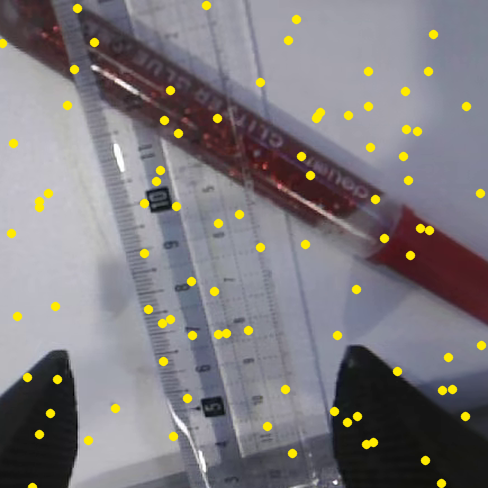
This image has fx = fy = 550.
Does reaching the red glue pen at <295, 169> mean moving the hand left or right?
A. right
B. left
A.
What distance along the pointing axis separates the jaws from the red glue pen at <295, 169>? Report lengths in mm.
9 mm.
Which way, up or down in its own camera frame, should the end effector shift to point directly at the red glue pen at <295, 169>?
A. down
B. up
B.
